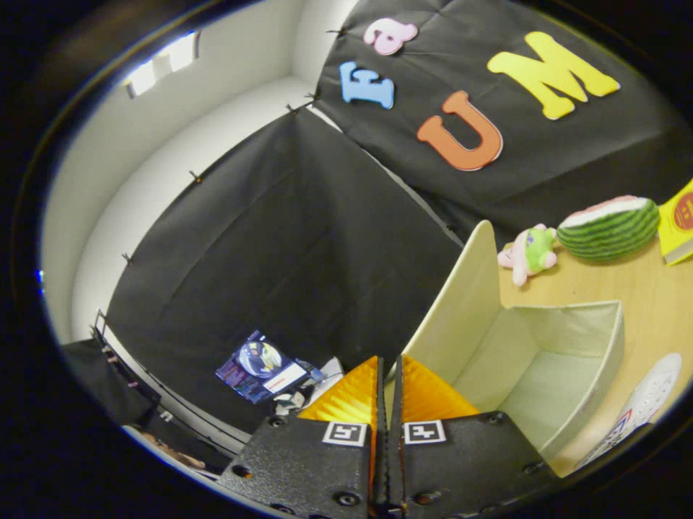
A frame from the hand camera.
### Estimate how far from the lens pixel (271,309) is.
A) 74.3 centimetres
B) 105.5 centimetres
B

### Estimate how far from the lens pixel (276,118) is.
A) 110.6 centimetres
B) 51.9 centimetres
A

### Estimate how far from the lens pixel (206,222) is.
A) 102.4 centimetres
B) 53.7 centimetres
A

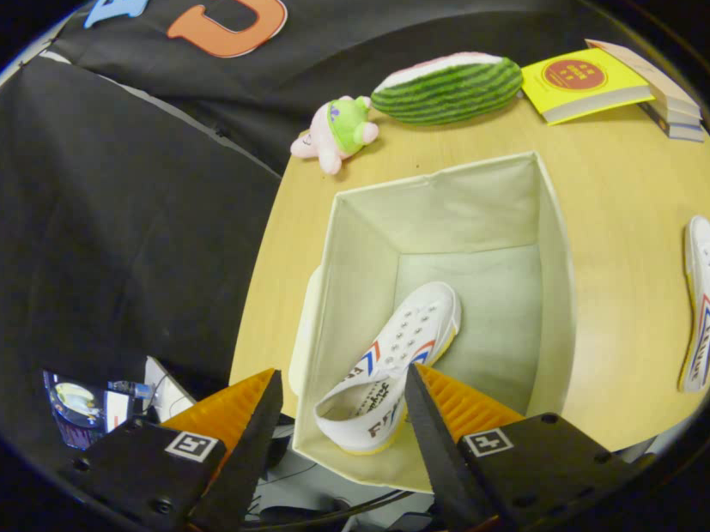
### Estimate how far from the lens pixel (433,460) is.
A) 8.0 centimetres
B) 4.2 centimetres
A

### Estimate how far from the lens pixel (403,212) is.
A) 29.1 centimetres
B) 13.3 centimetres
A

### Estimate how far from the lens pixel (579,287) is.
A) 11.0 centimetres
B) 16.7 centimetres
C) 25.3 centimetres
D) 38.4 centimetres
C

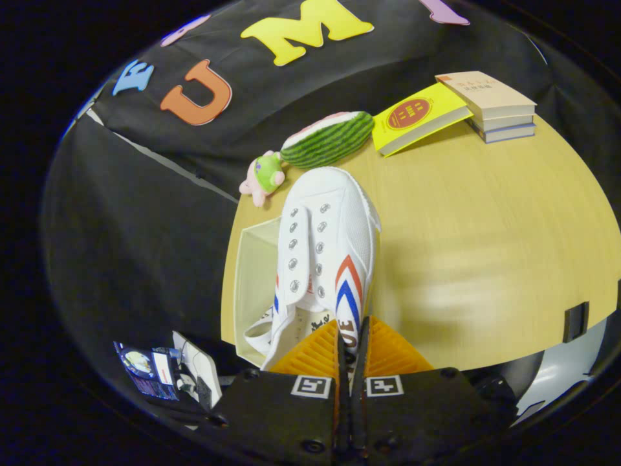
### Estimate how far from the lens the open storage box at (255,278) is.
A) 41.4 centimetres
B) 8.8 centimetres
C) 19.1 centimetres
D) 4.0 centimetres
A

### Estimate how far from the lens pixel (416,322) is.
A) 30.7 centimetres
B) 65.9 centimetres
A

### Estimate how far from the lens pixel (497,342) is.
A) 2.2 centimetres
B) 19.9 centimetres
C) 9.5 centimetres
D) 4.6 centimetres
B

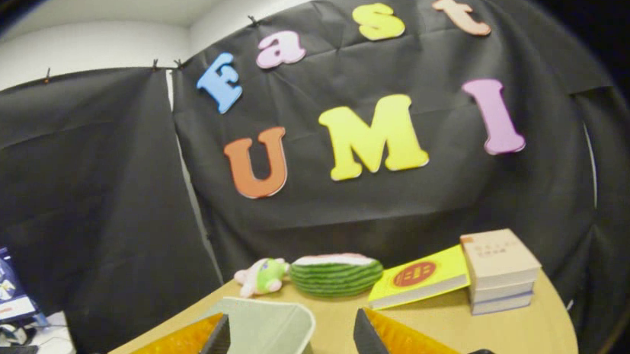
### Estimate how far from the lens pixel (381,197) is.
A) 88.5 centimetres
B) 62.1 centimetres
A

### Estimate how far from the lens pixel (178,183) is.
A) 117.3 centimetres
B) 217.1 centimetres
A

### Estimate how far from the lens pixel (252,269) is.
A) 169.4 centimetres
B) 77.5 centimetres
B

